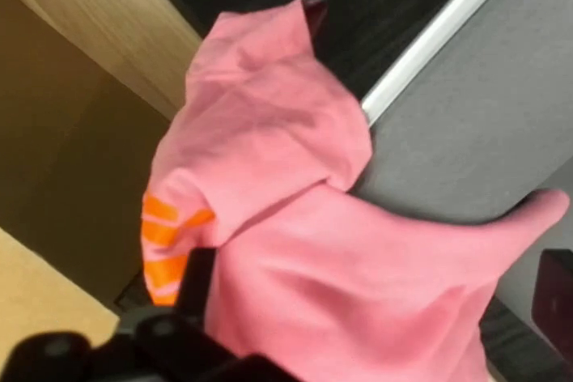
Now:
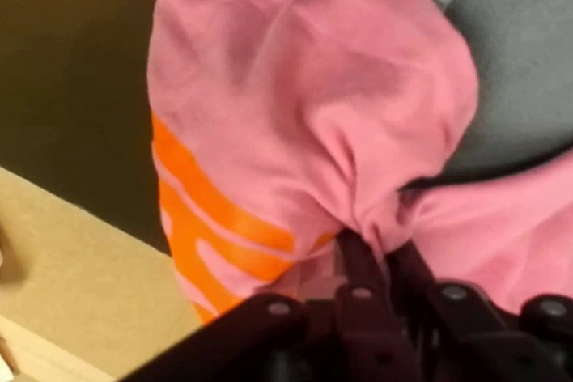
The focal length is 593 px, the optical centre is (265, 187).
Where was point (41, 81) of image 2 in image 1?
[20, 140]
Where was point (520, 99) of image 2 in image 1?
[434, 188]
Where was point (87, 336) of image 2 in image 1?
out of view
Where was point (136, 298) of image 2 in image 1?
hidden
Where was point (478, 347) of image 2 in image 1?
on the gripper
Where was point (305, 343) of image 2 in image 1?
on the gripper
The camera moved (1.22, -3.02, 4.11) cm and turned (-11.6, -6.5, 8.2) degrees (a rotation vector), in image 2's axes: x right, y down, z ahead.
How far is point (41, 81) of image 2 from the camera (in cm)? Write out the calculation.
Same point in image 1: (20, 140)
Lens distortion: small
Without the rotation = (20, 140) rotated by (11.6, 6.5, -8.2) degrees = (77, 51)
Parallax in x = 77 - 41 = 36 px
Pixels from centre = 77 - 265 = -188 px
Depth = (focal length × move right - pixels from centre × move ahead) / parallax = (593 × 1.22 - (-188) × 4.11) / 36 = (723.46 - (-772.68)) / 36 = 1496.14 / 36 = 41.6 cm
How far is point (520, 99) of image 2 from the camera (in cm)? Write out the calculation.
Same point in image 1: (434, 188)
Lens distortion: small
Without the rotation = (434, 188) rotated by (11.6, 6.5, -8.2) degrees = (504, 33)
Parallax in y = 33 - 99 = -66 px
Pixels from centre = 33 - 187 = -154 px
Depth = (focal length × move down - pixels from centre × move ahead) / parallax = (593 × (-3.02) - (-154) × 4.11) / (-66) = (-1790.86 - (-632.94)) / (-66) = -1157.92 / (-66) = 17.5 cm
